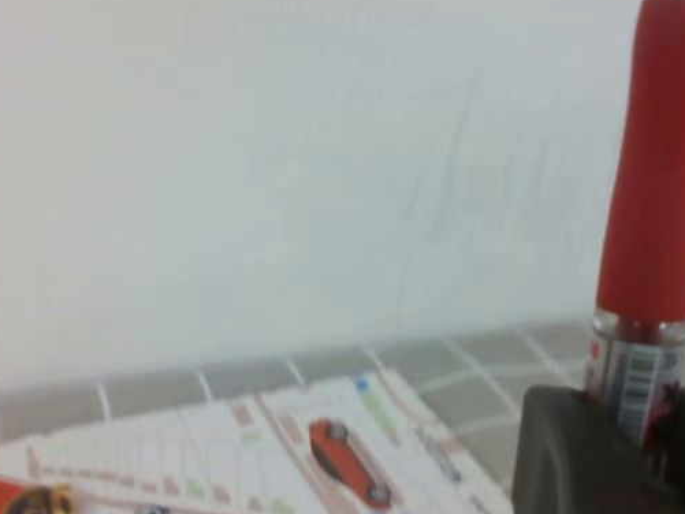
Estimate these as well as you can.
What's the z-distance of the pen at [667, 168] from the camera?
9.8 cm
What's the z-distance of point [475, 205] from the camera?
44.7 cm
What's the z-distance of point [464, 163] from the camera?
43.1 cm
